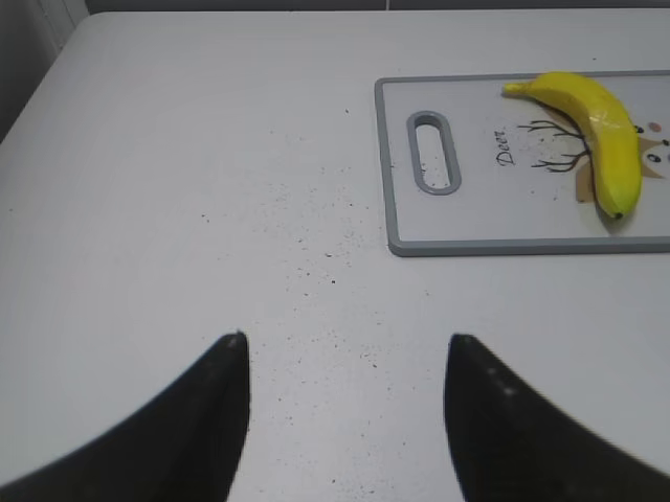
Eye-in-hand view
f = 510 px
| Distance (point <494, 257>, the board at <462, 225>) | 3.6 cm |
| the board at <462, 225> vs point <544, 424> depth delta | 33.6 cm |
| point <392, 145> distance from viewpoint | 47.7 cm |
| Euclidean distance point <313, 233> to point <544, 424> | 34.6 cm |
